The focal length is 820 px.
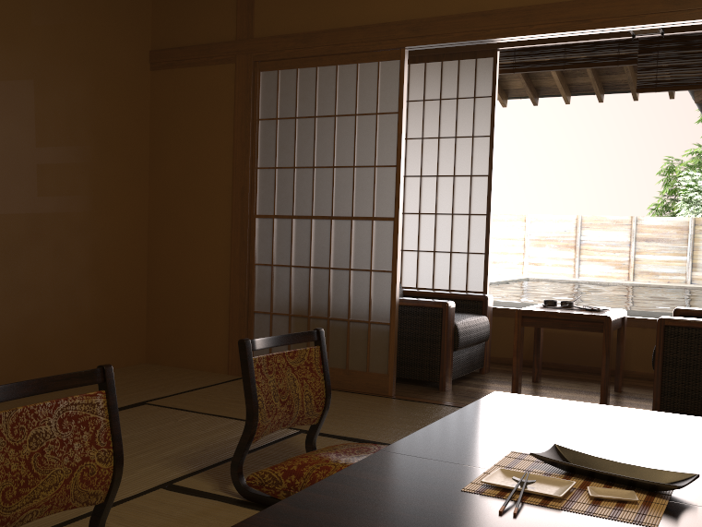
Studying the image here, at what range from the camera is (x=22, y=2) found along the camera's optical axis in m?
4.40

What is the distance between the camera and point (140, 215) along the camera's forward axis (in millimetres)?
5314

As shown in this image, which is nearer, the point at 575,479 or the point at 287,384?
the point at 575,479

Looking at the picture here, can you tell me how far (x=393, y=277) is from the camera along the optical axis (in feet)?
15.1

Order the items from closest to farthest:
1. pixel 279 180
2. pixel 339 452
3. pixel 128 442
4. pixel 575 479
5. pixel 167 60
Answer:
pixel 575 479 < pixel 339 452 < pixel 128 442 < pixel 167 60 < pixel 279 180

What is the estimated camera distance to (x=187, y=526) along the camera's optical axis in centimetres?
247

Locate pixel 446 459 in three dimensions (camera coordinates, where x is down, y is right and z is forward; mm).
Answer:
(489, 239, 2048)

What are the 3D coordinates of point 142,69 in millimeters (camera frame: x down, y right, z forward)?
(-1258, -1354, 5276)

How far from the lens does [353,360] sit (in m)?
7.71

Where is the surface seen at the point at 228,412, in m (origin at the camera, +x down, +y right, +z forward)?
(0.74, -0.61, 4.05)

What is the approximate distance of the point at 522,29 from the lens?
4.23 metres

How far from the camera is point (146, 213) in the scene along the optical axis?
17.6 ft

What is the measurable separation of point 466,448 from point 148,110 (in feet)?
12.7

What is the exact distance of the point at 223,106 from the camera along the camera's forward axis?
508cm

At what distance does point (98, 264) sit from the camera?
499 cm

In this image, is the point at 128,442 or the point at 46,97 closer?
the point at 128,442

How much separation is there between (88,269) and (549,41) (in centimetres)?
350

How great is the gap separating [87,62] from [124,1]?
1.77ft

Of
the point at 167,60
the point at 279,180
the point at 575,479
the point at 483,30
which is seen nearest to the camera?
the point at 575,479

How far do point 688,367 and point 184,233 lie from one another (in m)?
3.05

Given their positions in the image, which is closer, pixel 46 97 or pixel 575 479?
pixel 575 479

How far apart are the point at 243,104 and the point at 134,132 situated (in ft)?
2.55

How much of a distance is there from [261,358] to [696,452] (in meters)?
1.37
